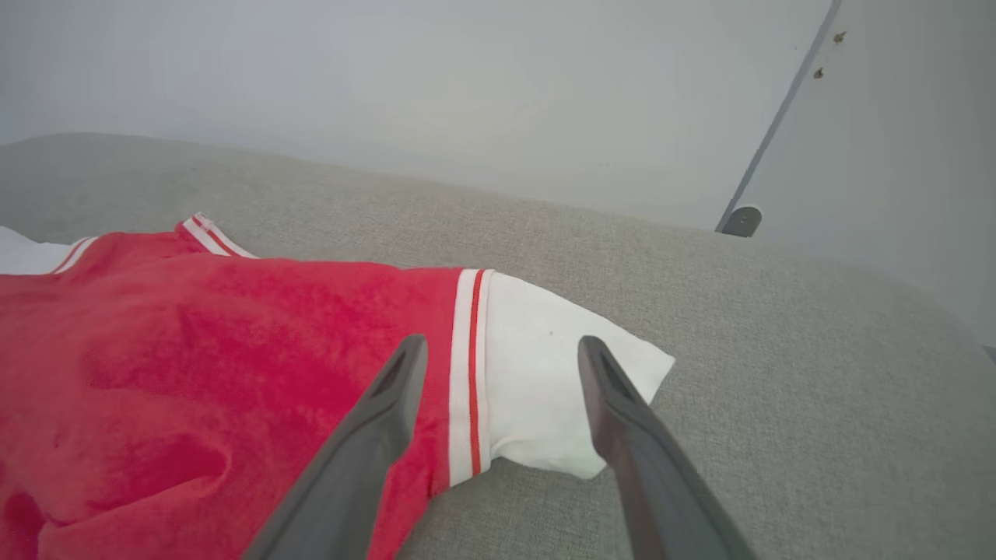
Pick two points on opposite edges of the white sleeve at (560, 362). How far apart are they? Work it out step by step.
Real size ≈ 7.9 cm
Edges: (513, 460), (587, 309)
Size in pixels = √((587 − 513)² + (460 − 309)²) = 168 px
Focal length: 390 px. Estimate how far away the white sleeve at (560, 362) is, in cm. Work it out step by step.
Depth = focal length × real size ÷ size in pixels = 390 × 7.9 ÷ 168 = 18.3 cm
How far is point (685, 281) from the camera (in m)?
0.28
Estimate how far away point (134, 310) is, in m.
0.19
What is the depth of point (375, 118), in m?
0.55
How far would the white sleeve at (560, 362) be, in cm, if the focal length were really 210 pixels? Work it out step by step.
Depth = focal length × real size ÷ size in pixels = 210 × 7.9 ÷ 168 = 9.9 cm
